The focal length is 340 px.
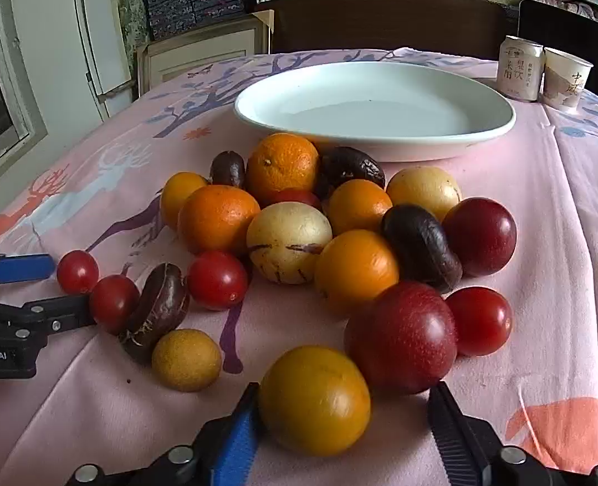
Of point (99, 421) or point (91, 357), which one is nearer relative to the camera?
point (99, 421)

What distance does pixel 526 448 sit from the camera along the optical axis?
0.086m

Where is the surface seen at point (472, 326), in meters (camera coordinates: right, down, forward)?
(0.064, 0.030, 0.112)

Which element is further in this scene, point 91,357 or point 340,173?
point 340,173

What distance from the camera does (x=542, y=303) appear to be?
0.133 m

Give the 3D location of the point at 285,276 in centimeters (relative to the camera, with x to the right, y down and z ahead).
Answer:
(-0.6, 1.5, 15.3)

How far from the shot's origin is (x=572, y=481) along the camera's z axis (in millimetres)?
46

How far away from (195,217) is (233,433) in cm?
11.4

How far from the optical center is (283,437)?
9.3cm

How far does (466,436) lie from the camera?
0.224 feet

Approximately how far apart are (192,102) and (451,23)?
0.964m

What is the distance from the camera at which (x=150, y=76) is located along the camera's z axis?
130.9 cm

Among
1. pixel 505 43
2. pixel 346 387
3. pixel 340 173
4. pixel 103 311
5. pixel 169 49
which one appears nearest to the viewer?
pixel 346 387

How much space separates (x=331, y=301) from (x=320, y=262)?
1.7cm

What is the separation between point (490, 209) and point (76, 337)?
0.232 m

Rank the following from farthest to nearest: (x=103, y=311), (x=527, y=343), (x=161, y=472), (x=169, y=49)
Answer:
(x=169, y=49) → (x=103, y=311) → (x=527, y=343) → (x=161, y=472)

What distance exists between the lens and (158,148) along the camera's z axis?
346 millimetres

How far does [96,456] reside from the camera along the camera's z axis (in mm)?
110

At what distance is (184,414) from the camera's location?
12.2cm

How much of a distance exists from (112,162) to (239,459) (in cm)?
37.1

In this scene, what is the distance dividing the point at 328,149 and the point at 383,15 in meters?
1.114

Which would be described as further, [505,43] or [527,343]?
[505,43]

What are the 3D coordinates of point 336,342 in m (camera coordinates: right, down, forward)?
(0.016, 0.042, 0.139)
